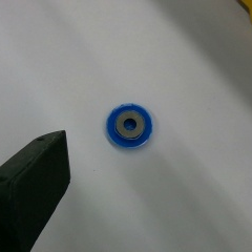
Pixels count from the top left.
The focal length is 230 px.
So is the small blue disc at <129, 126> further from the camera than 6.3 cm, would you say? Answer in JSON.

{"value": true}

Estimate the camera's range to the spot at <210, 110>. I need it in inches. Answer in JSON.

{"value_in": 6.1}

